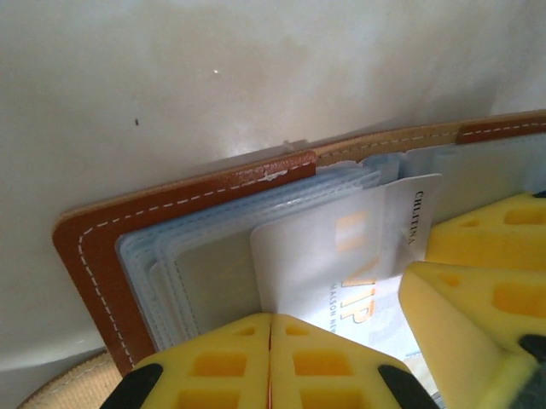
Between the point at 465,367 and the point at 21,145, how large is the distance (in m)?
0.10

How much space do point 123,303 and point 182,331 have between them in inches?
0.65

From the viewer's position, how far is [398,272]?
105 millimetres

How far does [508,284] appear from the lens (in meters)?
0.07

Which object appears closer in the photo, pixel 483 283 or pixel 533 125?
pixel 483 283

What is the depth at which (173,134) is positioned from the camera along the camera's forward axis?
0.215ft

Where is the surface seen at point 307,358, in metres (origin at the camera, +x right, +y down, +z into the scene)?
(0.009, 0.032, 0.071)

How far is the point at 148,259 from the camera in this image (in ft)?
0.23

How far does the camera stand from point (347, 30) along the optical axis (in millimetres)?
70

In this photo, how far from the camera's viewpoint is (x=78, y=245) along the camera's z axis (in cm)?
6.5

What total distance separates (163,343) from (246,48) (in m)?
0.07

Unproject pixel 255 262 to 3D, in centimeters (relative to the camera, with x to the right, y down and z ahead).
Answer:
(-0.3, 1.3, 8.1)

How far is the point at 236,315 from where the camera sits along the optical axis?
0.286 ft

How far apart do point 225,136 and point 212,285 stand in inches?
1.35

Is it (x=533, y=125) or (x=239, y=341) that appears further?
(x=533, y=125)

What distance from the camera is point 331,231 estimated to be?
0.282 feet
